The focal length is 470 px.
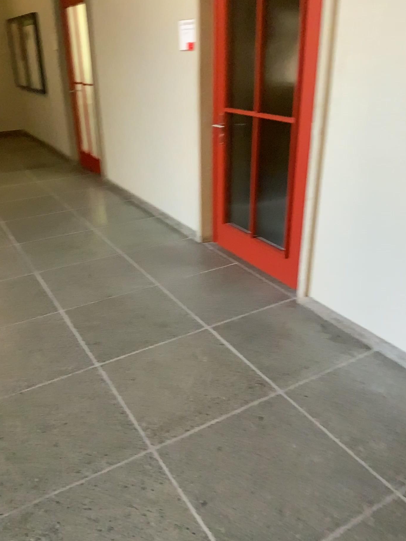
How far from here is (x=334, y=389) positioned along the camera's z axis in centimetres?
230

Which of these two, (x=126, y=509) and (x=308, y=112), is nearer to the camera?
(x=126, y=509)

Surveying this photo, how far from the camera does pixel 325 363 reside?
8.19 feet

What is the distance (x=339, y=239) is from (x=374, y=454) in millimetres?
1190

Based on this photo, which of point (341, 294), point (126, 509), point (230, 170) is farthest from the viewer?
point (230, 170)

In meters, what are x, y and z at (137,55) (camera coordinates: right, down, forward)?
(-0.60, -1.97, 4.29)

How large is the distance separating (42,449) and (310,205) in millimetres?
1913

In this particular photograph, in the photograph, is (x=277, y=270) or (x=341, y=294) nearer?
(x=341, y=294)

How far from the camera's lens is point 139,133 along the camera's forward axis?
15.2 ft

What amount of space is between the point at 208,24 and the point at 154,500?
3.01 metres

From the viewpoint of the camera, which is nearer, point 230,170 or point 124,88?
point 230,170

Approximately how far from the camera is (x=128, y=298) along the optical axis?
3156 mm

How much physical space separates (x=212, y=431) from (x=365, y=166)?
1.50 metres

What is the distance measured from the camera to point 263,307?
119 inches

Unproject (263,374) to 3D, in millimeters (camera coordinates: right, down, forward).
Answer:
(310, 530, 2416)

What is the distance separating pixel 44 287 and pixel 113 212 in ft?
5.59

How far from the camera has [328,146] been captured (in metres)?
2.59

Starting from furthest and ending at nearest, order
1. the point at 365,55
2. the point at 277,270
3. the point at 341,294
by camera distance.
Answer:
1. the point at 277,270
2. the point at 341,294
3. the point at 365,55

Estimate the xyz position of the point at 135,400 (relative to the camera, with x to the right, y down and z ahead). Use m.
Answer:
(-0.32, 0.62, 2.24)

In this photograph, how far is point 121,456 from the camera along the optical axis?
194cm

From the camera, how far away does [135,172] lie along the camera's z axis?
4.93 meters

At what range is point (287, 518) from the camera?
1677 mm

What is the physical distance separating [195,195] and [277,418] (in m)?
2.28
